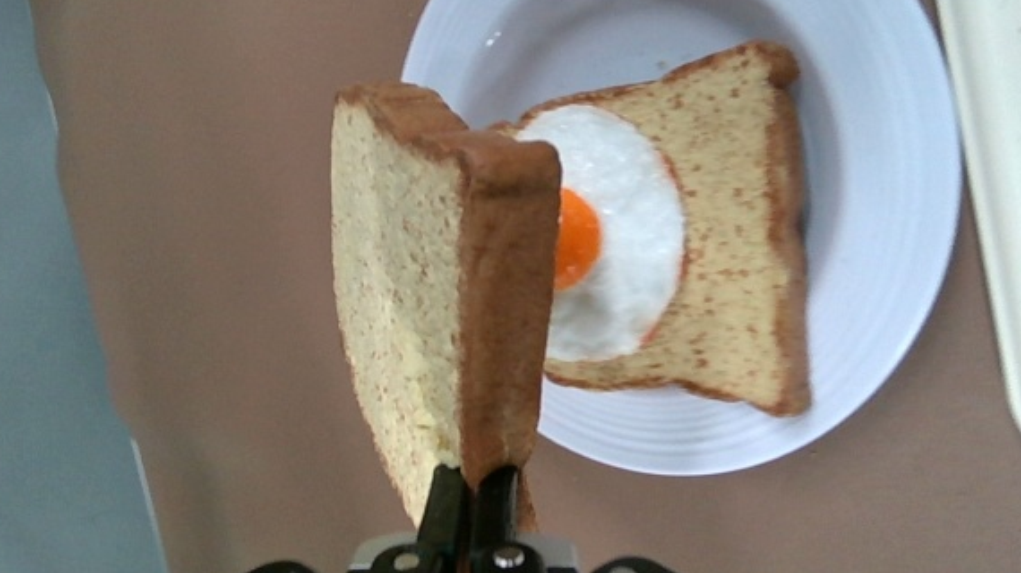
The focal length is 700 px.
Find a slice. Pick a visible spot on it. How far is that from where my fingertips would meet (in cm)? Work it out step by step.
Where the fingertips would meet: pixel (476, 500), depth ≈ 16.4 cm
Slice: pixel (443, 208), depth ≈ 13.8 cm
Forward = object depth - fingertip depth = 13.8 - 16.4 = -2.6 cm
Right of the fingertips ≈ -0.5 cm
Down from the fingertips ≈ -6.8 cm
Distance = √(forward² + right² + down²) = √((-2.6)² + (-0.5)² + (-6.8)²) = 7.3 cm
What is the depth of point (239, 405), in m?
0.509
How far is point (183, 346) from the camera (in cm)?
54.9
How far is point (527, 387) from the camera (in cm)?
14.5
